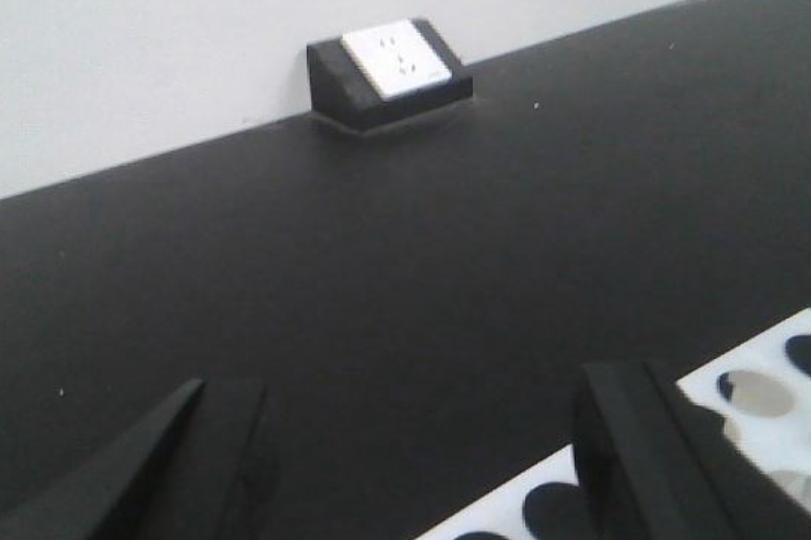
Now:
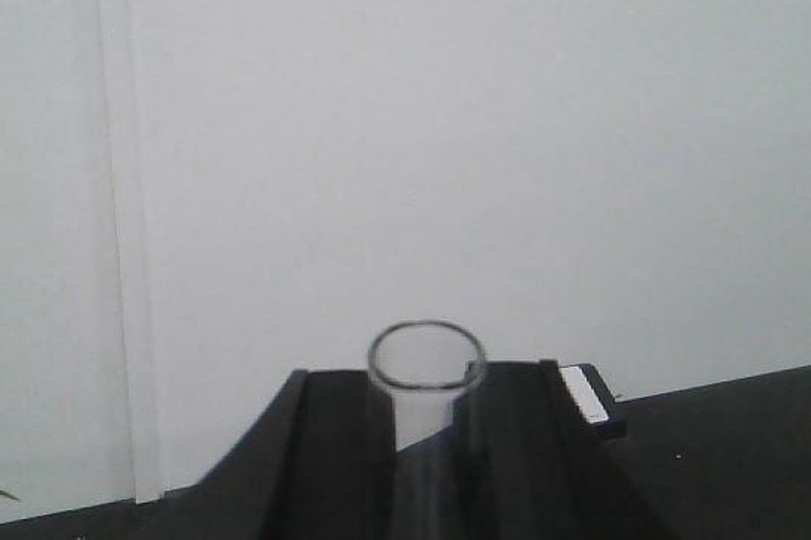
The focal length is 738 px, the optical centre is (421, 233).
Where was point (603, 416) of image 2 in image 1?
[445, 74]
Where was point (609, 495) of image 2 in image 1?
on the gripper
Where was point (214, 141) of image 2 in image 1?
out of view
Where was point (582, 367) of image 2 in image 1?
[415, 22]
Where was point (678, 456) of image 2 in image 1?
[536, 108]
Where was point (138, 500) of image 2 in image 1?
out of view
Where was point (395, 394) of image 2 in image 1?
moved
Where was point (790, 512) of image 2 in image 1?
[670, 139]
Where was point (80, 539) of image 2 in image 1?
out of view
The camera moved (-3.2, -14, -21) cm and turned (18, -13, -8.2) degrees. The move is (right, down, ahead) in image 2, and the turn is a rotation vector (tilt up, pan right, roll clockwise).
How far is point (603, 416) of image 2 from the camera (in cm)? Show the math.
Match in image 1: (445, 74)
Lens distortion: small
Without the rotation = (445, 74) rotated by (-18, 13, 8.2) degrees = (622, 325)
Disparity in y = 325 - 416 = -91 px
Pixels from centre = 325 - 233 = 92 px
Depth = (focal length * move down - pixels from centre * move ahead) / disparity = (738 * (-14) - 92 * (-21)) / (-91) = (-10332 - (-1932)) / (-91) = -8400 / (-91) = 92.3 cm
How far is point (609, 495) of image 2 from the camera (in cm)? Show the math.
Match in image 1: it moves with the camera, so can't triangulate
Estimated depth: about 8.6 cm
